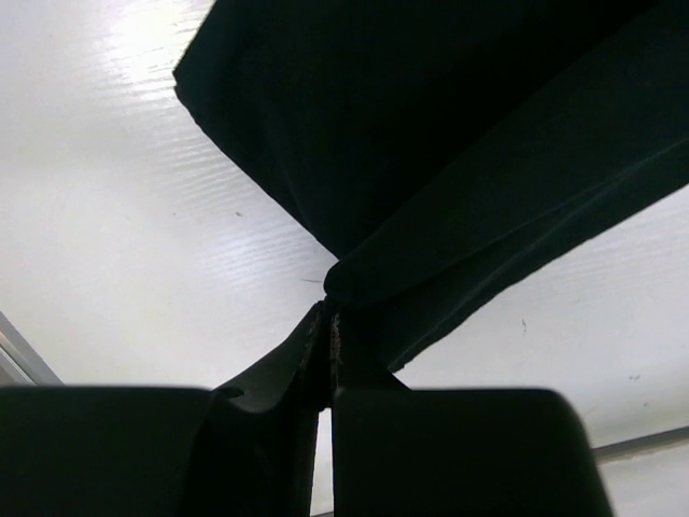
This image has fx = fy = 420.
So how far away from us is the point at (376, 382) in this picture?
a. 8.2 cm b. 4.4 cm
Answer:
a.
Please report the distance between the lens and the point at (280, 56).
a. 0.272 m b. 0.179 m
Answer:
b.
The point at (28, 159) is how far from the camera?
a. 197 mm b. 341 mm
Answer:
a.
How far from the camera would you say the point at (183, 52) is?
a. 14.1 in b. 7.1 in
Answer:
b.
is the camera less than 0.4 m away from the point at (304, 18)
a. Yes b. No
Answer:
a.
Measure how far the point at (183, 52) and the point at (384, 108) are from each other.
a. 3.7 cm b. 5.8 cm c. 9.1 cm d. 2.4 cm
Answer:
c.
